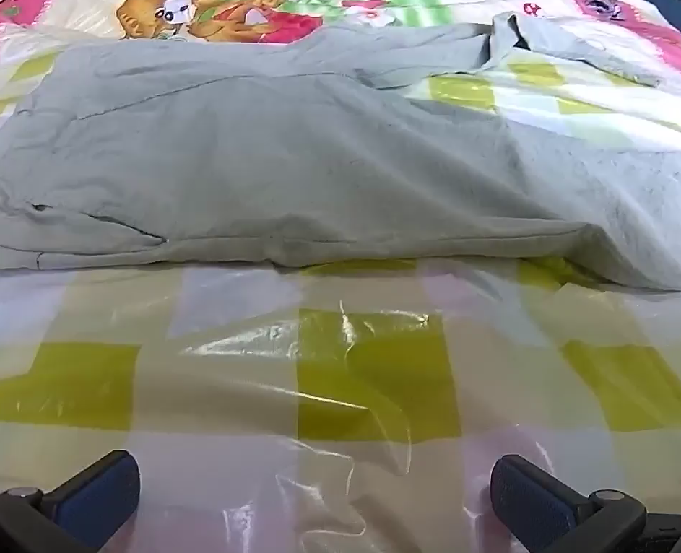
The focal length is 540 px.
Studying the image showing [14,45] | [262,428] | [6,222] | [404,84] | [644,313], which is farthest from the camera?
[14,45]

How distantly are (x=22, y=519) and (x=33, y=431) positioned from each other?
10.1 centimetres

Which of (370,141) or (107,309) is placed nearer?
(107,309)

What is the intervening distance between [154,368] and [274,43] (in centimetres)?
45.2

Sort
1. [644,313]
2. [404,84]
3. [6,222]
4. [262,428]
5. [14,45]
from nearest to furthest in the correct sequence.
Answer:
1. [262,428]
2. [644,313]
3. [6,222]
4. [404,84]
5. [14,45]

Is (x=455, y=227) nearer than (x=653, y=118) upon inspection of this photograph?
Yes

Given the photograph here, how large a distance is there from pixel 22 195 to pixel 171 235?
102mm

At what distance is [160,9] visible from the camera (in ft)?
2.29

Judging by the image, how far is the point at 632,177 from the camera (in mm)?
307

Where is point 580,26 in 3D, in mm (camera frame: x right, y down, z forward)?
(379, -403, 727)

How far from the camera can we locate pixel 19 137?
30.2cm

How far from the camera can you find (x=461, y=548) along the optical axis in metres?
0.13

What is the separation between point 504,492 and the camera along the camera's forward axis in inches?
4.89

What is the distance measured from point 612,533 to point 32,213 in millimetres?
276

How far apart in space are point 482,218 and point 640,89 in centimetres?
42.5

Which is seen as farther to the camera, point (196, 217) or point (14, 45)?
point (14, 45)

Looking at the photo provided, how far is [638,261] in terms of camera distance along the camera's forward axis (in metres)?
0.23

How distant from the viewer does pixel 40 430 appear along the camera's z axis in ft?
0.53

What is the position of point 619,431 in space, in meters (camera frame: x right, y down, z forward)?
(0.094, 0.049, 0.157)

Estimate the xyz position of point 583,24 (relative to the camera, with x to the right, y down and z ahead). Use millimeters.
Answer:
(394, -416, 742)

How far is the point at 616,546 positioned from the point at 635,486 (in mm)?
89

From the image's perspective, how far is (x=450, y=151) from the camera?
27.0cm

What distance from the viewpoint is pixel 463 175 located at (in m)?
0.26
